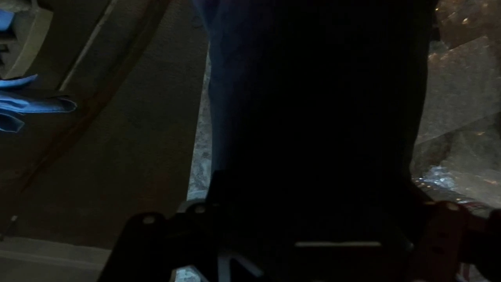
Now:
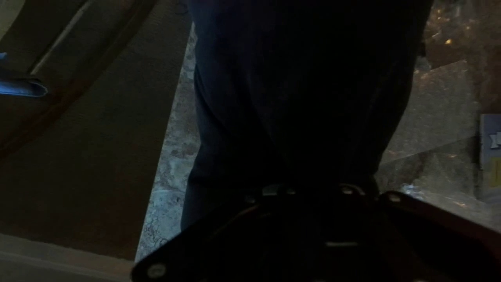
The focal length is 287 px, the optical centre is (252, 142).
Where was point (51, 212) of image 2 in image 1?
[90, 217]
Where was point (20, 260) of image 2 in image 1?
[68, 264]
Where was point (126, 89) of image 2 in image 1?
[146, 95]
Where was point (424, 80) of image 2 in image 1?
[444, 60]
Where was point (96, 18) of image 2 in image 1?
[112, 31]
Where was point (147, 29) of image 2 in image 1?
[161, 35]
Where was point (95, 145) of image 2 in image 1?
[123, 152]
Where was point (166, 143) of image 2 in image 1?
[196, 147]
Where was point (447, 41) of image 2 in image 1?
[465, 20]
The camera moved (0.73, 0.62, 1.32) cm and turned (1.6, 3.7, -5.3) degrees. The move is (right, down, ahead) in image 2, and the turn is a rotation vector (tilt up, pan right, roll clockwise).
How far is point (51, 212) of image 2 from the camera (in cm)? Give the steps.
Same point in image 1: (90, 217)
Lens distortion: small
Without the rotation = (90, 217) rotated by (-1.6, -3.7, 5.3) degrees = (56, 212)
Shift in x = 56 - 51 = 5 px, too small to triangulate
Depth by eye ≈ 85.0 cm
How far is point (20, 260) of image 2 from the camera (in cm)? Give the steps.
Same point in image 1: (68, 264)
Lens distortion: small
Without the rotation = (68, 264) rotated by (-1.6, -3.7, 5.3) degrees = (27, 260)
Shift in x = 27 - 20 = 7 px, too small to triangulate
Depth by eye ≈ 78.2 cm
